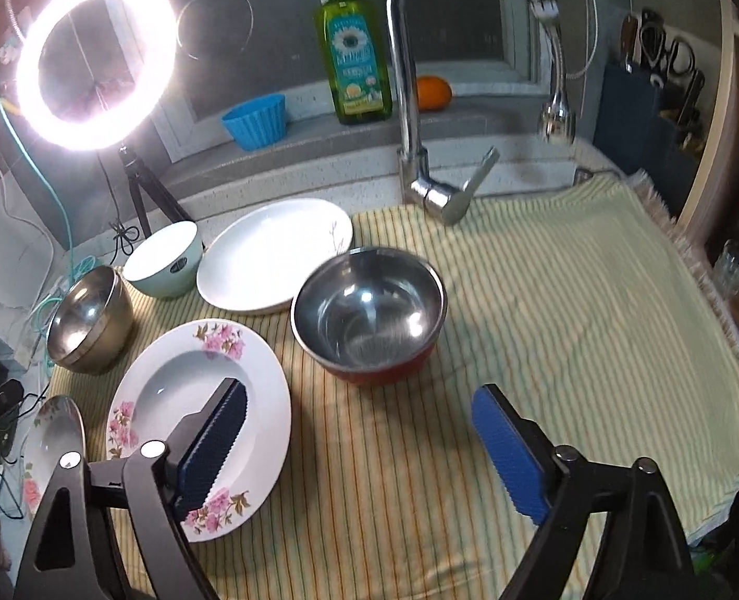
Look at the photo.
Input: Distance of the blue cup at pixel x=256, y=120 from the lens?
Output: Depth: 39.9 cm.
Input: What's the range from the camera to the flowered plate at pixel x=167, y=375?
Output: 25.5 cm.
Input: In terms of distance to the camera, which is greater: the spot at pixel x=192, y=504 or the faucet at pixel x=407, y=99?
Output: Looks like the faucet at pixel x=407, y=99.
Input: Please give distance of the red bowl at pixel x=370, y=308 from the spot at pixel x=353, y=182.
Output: It's about 28.7 cm.
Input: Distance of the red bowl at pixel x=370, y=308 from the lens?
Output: Roughly 26.4 cm from the viewpoint.
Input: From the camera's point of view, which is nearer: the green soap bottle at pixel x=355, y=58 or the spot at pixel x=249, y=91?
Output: I'd say the green soap bottle at pixel x=355, y=58.
